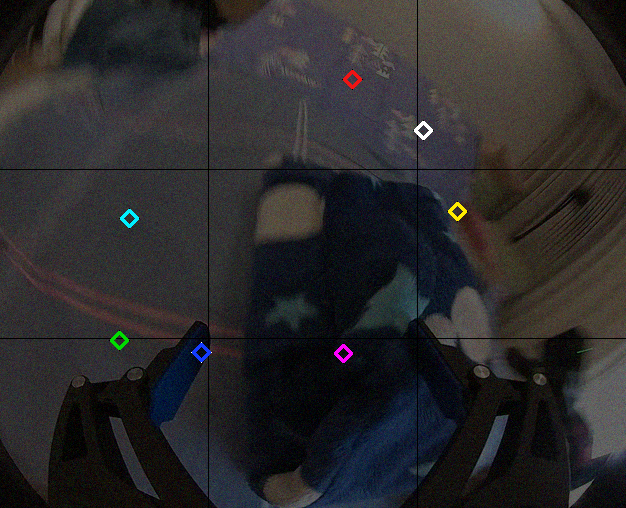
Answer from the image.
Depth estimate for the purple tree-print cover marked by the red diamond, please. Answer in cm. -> 85.8 centimetres
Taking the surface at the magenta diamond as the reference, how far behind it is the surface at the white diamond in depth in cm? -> 90.1 centimetres
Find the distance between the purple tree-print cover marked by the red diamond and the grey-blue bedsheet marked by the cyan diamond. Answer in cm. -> 107.2 centimetres
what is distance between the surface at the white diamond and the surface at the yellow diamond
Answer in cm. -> 55.7 centimetres
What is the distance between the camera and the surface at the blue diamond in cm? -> 9.4 centimetres
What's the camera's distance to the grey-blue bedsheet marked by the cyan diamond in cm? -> 19.1 centimetres
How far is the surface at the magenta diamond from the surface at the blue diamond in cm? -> 6.5 centimetres
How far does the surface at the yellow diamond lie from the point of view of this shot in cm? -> 72.5 centimetres
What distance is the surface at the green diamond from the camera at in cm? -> 12.1 centimetres
